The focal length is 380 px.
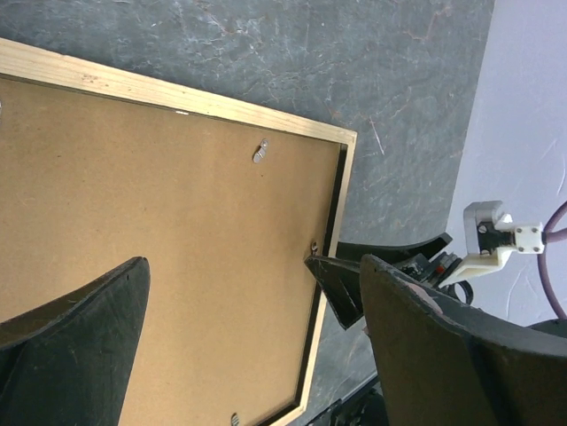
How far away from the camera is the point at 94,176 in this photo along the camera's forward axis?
0.215 metres

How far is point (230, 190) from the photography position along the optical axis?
0.987ft

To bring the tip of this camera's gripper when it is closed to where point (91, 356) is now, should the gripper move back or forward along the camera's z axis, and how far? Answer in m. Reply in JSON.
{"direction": "back", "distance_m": 0.057}

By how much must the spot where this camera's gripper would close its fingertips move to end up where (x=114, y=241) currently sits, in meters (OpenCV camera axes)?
(-0.094, -0.001, 0.085)

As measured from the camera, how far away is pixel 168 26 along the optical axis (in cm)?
24.0

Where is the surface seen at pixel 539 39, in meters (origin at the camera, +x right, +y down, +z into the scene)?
(0.460, -0.313, 0.719)

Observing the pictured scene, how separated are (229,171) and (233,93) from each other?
0.060 metres

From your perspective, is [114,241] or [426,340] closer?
[426,340]

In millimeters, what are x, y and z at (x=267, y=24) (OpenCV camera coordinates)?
(-13, -151, 306)

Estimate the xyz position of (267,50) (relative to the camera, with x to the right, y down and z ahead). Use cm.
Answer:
(-1.4, -13.2, 31.1)

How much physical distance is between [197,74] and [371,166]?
0.950ft

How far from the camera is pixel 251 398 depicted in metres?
0.389

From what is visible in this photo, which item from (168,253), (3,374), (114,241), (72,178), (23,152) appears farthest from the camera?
(168,253)

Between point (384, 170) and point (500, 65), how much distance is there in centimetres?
42.4

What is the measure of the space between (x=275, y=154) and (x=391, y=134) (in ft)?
0.796

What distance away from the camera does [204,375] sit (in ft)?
1.064

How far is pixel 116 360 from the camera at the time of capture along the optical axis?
0.108 meters

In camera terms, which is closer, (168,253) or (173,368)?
(168,253)

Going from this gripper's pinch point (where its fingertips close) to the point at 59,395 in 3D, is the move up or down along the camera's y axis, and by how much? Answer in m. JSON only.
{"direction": "down", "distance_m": 0.019}

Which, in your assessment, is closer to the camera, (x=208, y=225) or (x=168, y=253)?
(x=168, y=253)

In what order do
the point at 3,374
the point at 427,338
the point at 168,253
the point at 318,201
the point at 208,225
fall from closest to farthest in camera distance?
the point at 3,374 → the point at 427,338 → the point at 168,253 → the point at 208,225 → the point at 318,201

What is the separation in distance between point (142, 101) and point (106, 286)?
149 mm

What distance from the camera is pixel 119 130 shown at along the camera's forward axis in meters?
0.221

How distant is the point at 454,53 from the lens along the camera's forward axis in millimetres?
627

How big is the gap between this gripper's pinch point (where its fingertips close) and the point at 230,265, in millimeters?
176

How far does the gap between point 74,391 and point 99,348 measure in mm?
15

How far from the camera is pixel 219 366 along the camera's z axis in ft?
1.107
